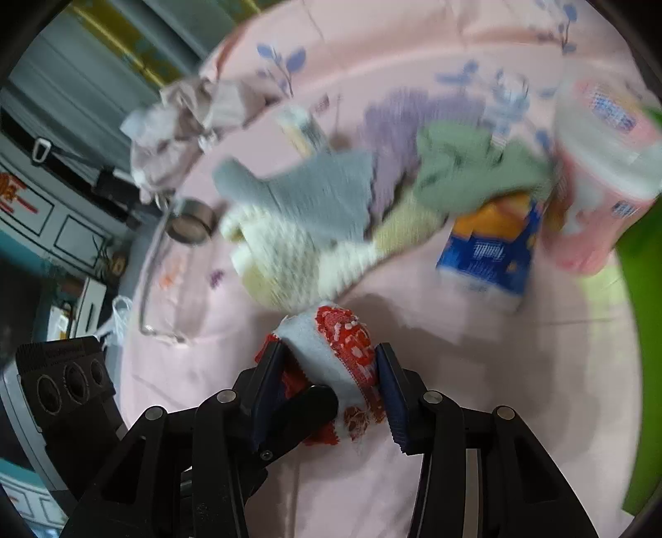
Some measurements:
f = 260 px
**Tell me which of the point seen at x=190, y=223 and the grey sock seen at x=314, y=194 sits nearer to the lens.**
the grey sock

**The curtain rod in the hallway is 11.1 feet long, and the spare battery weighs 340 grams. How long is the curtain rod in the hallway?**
The curtain rod in the hallway is 11.1 feet long.

**Between pixel x=166, y=417 and the green cloth seen at x=463, y=165, which is at greater depth?**
the green cloth seen at x=463, y=165

**If I'm looking through this camera, how far away is the crumpled pink cloth seen at x=186, y=120?**
38.7 cm

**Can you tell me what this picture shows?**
It shows a tilted, wide view of a black two-jaw gripper with a red and pale cloth between its jaws, over a pink surface with grey, green, purple and cream fabric pieces, a blue and yellow packet and a pink container with a clear top.

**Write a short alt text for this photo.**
A black gripper holds a bunched red and white cloth above a pink floral sheet strewn with cloths and small items.

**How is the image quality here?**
Soft and slightly blurry, with dim indoor light

